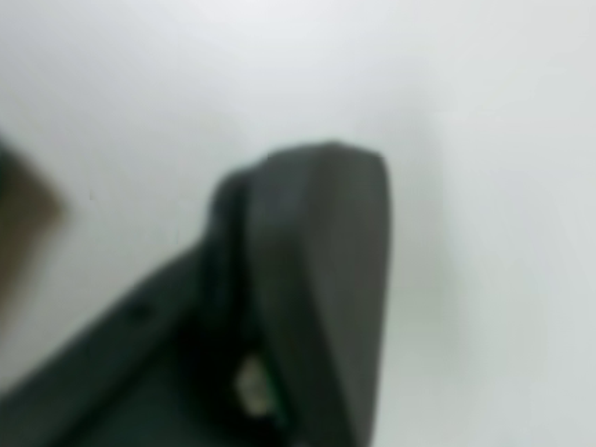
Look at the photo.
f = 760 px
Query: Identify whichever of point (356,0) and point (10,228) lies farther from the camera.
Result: The farther one is point (10,228).
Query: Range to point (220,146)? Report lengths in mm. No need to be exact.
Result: It's about 257 mm away.
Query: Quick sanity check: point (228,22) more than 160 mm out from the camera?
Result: yes
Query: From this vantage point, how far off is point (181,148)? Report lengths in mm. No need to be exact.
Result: 263 mm.
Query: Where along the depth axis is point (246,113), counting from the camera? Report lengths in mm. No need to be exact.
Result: Somewhere near 255 mm.
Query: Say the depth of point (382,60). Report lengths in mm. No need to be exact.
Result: 238 mm.
